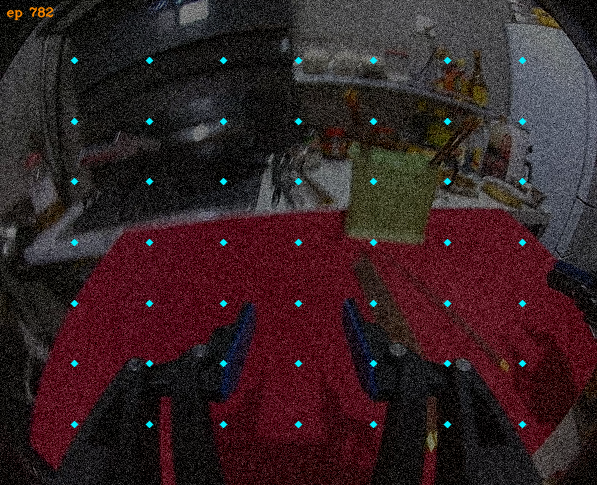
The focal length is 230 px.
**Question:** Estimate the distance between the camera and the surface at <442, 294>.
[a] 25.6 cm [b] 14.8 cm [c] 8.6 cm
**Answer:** a

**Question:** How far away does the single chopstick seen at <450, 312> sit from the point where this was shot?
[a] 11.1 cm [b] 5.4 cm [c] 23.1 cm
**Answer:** c

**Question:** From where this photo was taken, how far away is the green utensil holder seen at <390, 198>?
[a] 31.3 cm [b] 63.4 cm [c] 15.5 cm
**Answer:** a

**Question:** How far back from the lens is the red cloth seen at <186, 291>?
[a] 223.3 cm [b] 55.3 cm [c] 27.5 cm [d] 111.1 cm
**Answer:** c

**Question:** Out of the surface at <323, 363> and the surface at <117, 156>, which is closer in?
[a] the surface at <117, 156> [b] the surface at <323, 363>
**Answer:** b

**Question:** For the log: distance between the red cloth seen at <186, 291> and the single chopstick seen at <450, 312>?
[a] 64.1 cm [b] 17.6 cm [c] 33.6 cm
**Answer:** c

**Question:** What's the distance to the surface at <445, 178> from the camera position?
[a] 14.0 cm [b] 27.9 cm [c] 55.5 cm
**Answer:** c

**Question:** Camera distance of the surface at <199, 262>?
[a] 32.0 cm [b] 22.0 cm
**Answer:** a

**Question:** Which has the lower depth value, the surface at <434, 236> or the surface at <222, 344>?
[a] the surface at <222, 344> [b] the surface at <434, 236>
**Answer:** a

